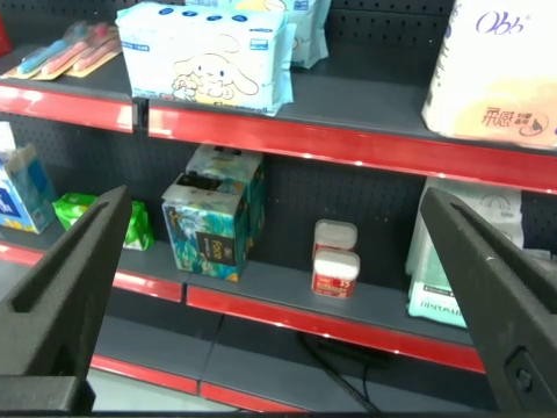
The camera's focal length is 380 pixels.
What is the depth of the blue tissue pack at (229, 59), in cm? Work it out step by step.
True size ≈ 20.5 cm
Opposite edges: (123, 51), (289, 65)
Size in pixels = √((289 - 123)² + (65 - 51)²) = 167 px
Distance from the camera = focal length · true size / size in pixels = 380 · 20.5 / 167 = 46.6 cm
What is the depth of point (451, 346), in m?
0.676
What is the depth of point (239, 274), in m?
0.762
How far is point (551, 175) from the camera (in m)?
0.420
